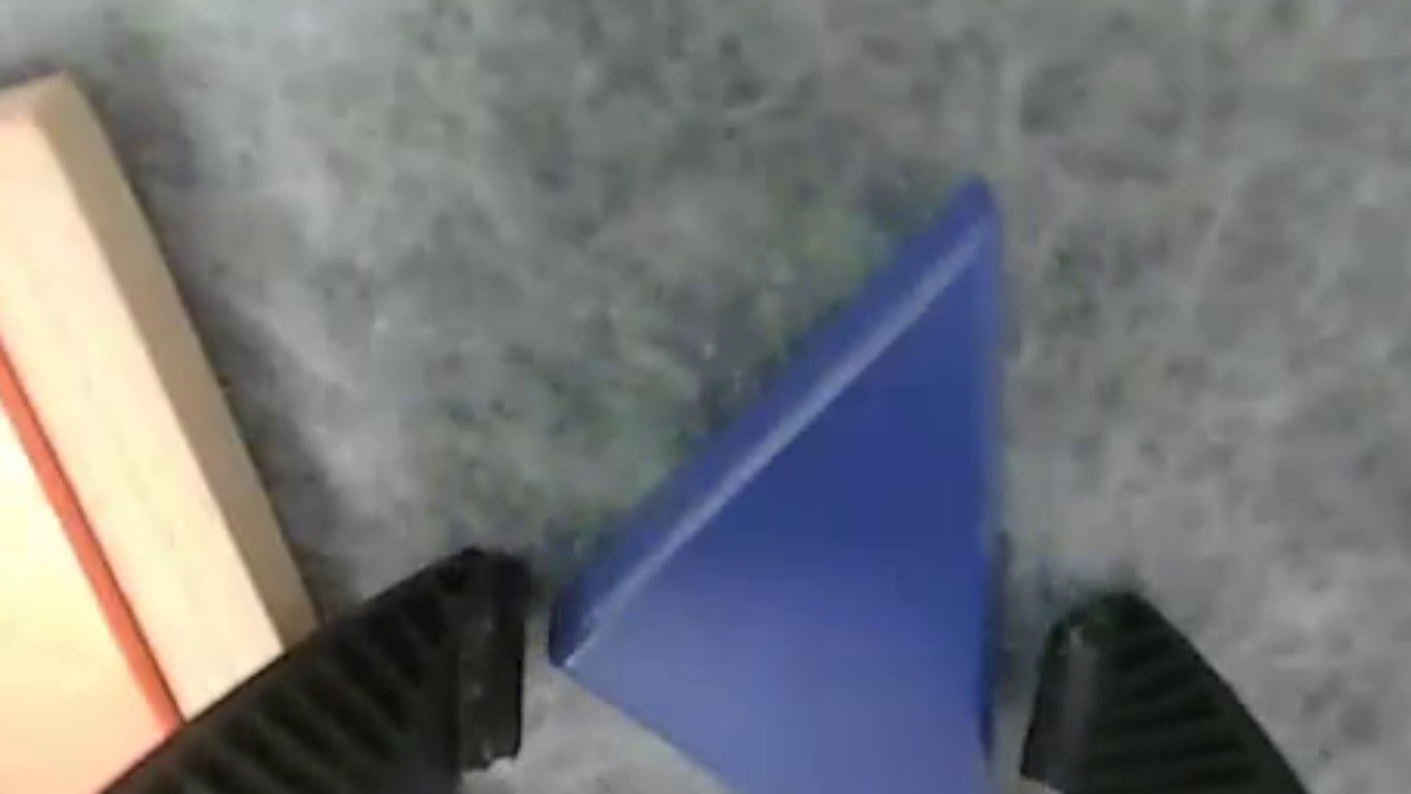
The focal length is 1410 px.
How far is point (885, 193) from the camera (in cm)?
11.5
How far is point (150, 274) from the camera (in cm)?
12.0
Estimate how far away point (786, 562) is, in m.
0.119
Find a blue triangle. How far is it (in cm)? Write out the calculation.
Position in the image: (783, 612)
Opposite edges: (601, 555), (995, 564)
Span in the image = sqrt((995 - 601)^2 + (564 - 555)^2) = 394 px
Real span: about 3.4 cm
Depth = focal length * real span / span in the image = 1410 * 3.4 / 394 = 12.2 cm
